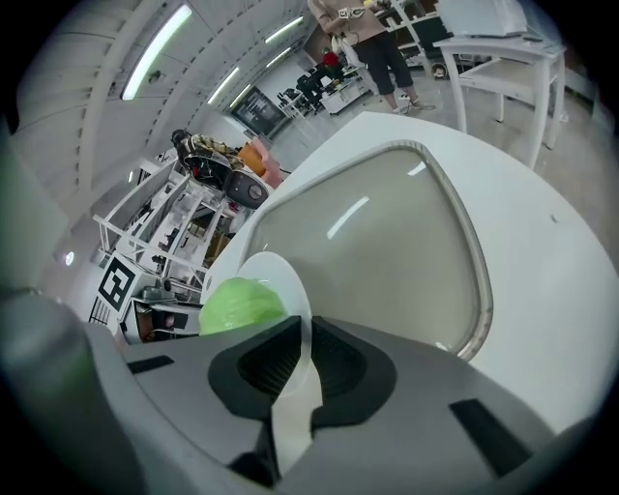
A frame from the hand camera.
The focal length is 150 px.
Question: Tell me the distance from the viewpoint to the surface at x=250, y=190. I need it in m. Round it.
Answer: about 1.30 meters

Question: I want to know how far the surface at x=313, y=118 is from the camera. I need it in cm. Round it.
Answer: about 342 centimeters

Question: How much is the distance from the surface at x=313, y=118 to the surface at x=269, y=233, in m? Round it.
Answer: about 4.79 meters

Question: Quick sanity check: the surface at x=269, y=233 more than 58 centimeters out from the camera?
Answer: no

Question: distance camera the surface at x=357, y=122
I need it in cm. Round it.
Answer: about 27 centimeters

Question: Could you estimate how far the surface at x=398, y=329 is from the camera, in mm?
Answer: about 94 millimeters

